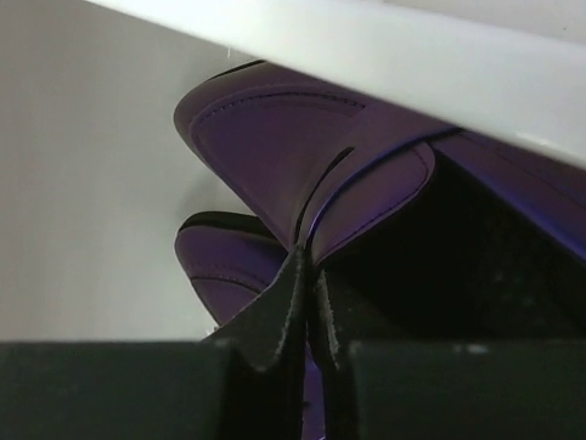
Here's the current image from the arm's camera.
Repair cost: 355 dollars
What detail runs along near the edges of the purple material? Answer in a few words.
A line of stitching
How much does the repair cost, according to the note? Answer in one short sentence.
The repair costs 355 dollars.
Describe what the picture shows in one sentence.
Dark gripper fingers reach toward purple, shoe-like items with black insides, next to a pale surface and beneath a white edge.
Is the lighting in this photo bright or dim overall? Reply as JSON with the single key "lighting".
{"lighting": "dim"}
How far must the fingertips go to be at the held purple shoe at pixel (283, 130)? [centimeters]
6.9 cm
